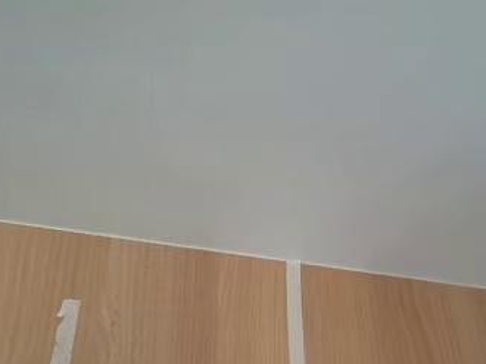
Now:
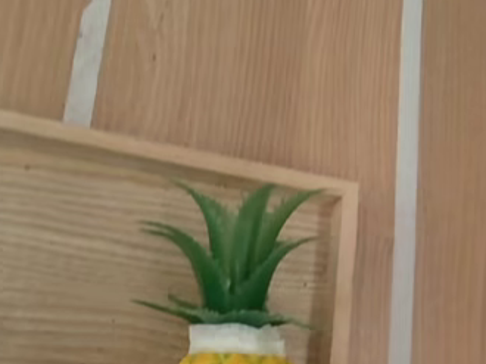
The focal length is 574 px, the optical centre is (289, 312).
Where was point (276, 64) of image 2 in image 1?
[197, 346]
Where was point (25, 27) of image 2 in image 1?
[16, 343]
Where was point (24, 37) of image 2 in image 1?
[15, 351]
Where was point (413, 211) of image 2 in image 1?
out of view
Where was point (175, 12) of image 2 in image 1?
[123, 319]
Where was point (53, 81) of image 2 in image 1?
out of view
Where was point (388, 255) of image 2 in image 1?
out of view
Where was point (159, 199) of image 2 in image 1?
out of view
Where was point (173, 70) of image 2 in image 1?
[122, 360]
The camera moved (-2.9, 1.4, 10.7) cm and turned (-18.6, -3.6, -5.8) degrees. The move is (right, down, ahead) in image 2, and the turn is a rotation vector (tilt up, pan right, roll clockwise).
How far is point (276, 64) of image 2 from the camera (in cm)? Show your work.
Match in image 1: (197, 346)
Lens distortion: small
Without the rotation = (197, 346) rotated by (18.6, 3.6, 5.8) degrees = (238, 149)
Shift in y = 149 - 64 = 85 px
Pixels from centre = 149 - 312 = -163 px
Depth = (focal length · move down - pixels from centre · move ahead) / shift = (574 · 1.4 - (-163) · 10.7) / 85 = (803.6 - (-1744.1)) / 85 = 2547.7 / 85 = 30.0 cm
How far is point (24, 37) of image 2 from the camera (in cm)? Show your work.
Match in image 1: (15, 351)
Lens distortion: small
Without the rotation = (15, 351) rotated by (18.6, 3.6, 5.8) degrees = (56, 136)
Shift in y = 136 - 37 = 99 px
Pixels from centre = 136 - 312 = -176 px
Depth = (focal length · move down - pixels from centre · move ahead) / shift = (574 · 1.4 - (-176) · 10.7) / 99 = (803.6 - (-1883.2)) / 99 = 2686.8 / 99 = 27.1 cm
